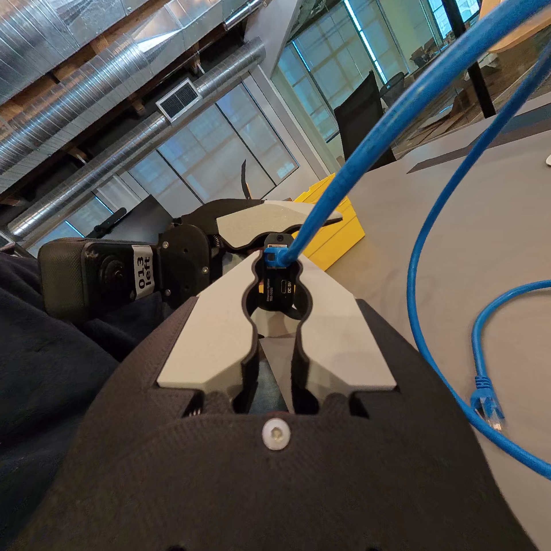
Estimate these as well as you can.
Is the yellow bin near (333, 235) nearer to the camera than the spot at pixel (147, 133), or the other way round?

The yellow bin near (333, 235) is in front.

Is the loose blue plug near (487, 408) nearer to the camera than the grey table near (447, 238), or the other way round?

The loose blue plug is in front.

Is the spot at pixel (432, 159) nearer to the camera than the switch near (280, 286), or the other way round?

The switch near (280, 286) is in front.

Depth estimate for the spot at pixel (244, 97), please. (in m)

Estimated at 4.898 m.

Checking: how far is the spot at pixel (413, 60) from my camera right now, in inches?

Looks like 195.5 in.

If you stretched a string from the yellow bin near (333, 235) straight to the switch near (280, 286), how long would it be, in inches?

Approximately 14.0 in.

